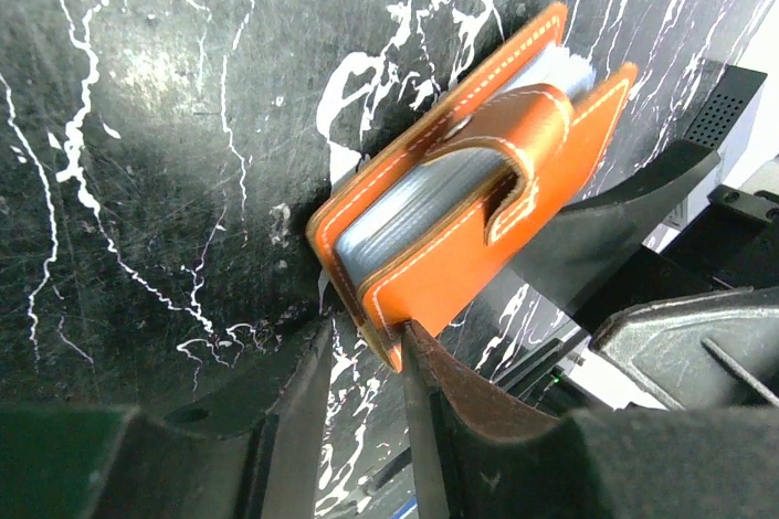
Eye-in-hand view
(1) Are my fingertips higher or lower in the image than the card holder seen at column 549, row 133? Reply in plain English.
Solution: In the image, the fingertips appear lower than the card holder seen at column 549, row 133.
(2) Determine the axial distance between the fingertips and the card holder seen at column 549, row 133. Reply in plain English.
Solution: The card holder lies ahead of the gripper tips, along the gripper axis, by 1.6 cm.
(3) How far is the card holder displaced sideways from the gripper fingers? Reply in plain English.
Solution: The lateral move that lines the hand up with the card holder is 4.5 cm to the right.
